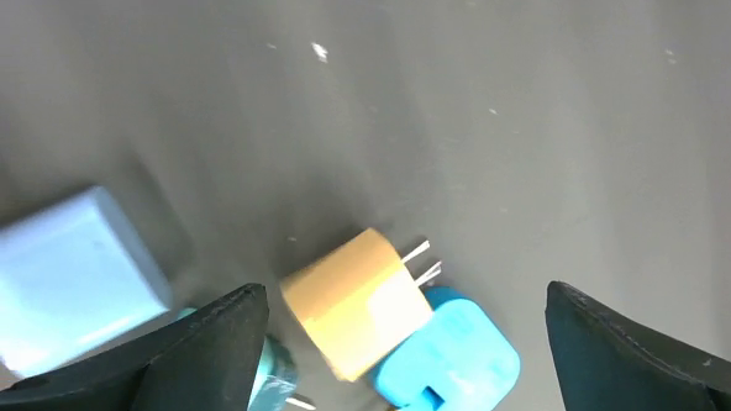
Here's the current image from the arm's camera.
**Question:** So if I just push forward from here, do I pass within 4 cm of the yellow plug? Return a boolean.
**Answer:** true

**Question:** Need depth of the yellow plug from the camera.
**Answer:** It's roughly 17.5 cm from the lens.

